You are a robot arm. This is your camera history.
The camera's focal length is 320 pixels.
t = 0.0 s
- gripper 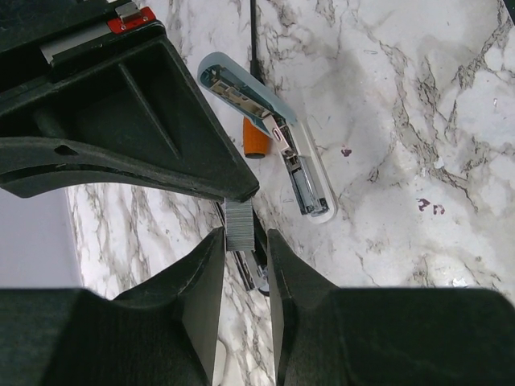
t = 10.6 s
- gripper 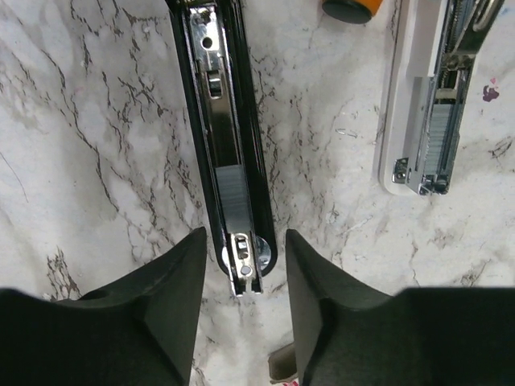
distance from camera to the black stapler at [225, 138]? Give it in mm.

Measured from the camera, the black stapler at [225, 138] is 141 millimetres away.

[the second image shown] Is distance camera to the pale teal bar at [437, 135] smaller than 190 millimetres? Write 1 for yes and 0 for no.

1

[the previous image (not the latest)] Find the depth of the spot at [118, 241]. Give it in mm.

By my estimate, the spot at [118, 241] is 523 millimetres from the camera.

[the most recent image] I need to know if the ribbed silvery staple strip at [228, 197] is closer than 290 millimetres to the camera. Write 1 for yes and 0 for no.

1

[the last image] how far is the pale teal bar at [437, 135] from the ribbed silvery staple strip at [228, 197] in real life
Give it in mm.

The ribbed silvery staple strip at [228, 197] and the pale teal bar at [437, 135] are 102 millimetres apart.

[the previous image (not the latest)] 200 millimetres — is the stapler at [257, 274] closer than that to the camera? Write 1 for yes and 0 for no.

0

